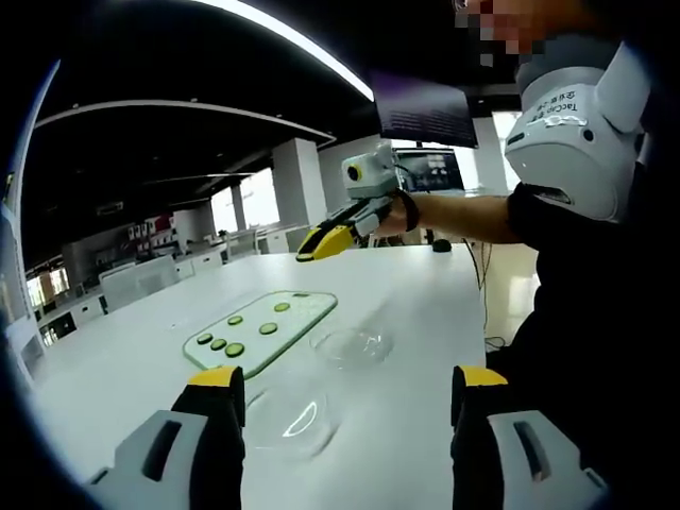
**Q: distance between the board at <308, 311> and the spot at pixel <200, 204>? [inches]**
about 273.8 in

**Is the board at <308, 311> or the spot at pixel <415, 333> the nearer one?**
the spot at pixel <415, 333>

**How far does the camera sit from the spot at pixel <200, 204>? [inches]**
about 218.7 in

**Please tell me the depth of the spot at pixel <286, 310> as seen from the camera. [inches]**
about 16.6 in

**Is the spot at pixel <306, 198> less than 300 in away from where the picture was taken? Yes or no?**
yes

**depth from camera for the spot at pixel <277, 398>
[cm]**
about 20.0 cm

